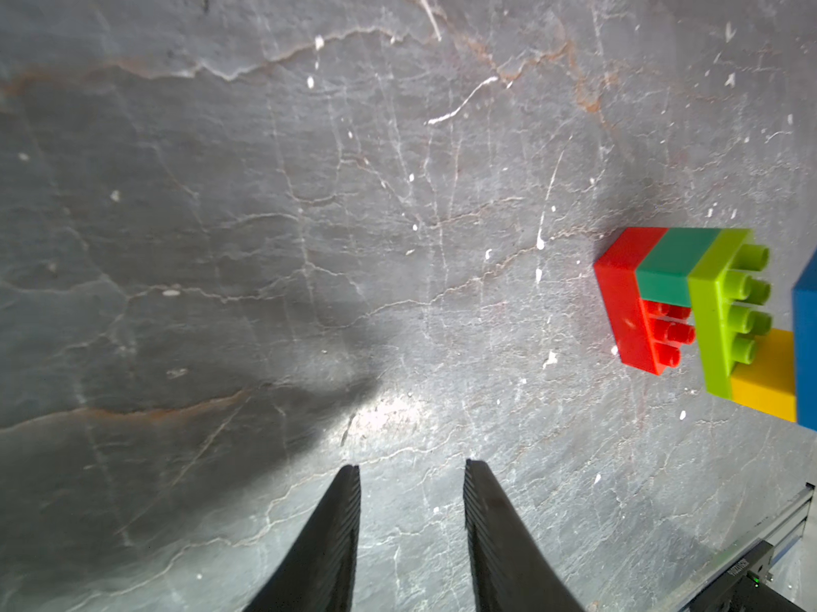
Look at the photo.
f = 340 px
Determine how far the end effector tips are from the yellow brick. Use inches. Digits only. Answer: 5.7
